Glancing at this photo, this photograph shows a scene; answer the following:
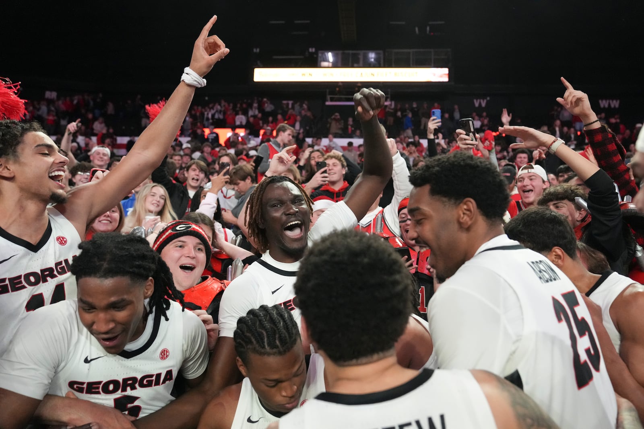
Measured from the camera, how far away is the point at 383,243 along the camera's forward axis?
153cm

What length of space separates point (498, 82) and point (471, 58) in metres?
1.64

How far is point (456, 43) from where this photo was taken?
79.4ft

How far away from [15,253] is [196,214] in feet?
6.18

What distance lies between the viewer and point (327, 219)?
2953mm

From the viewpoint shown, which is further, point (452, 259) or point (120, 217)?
point (120, 217)

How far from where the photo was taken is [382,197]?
21.2 feet

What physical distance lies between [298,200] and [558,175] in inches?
190

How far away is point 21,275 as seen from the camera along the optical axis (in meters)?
2.51

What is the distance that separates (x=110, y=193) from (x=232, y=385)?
48.2 inches

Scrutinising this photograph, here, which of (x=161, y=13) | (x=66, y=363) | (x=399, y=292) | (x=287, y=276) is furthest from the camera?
(x=161, y=13)

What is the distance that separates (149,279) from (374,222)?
10.2ft

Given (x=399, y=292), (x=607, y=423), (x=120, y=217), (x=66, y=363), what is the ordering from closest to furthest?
(x=399, y=292) → (x=607, y=423) → (x=66, y=363) → (x=120, y=217)

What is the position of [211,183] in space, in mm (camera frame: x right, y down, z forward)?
(-1198, -336, 5789)

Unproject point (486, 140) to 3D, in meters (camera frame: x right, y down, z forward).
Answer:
(1.73, -0.78, 5.62)

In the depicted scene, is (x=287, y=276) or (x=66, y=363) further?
(x=287, y=276)

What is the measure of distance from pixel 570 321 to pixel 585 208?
105 inches

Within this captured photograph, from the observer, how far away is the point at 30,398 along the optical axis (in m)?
2.11

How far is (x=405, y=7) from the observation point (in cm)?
2355

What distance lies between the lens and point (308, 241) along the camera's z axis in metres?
2.96

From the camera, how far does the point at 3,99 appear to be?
2.94 m

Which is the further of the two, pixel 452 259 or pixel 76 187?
pixel 76 187

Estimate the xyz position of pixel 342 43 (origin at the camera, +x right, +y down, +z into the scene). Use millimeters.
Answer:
(939, -7766, 24188)
